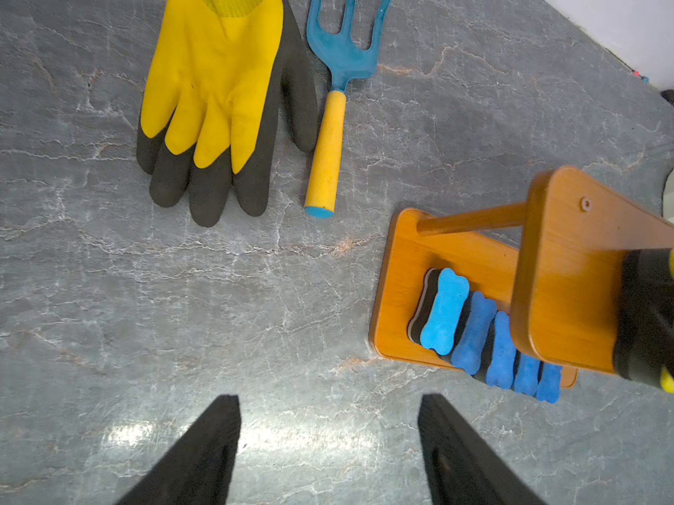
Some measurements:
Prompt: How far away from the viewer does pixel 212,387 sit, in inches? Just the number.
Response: 8.5

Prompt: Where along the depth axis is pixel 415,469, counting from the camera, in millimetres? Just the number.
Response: 284

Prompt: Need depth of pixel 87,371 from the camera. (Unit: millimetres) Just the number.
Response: 185

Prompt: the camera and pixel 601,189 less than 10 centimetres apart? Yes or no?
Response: No.

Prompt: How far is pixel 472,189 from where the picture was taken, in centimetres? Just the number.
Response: 31.9

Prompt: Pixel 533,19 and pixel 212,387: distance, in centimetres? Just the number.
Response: 52.9

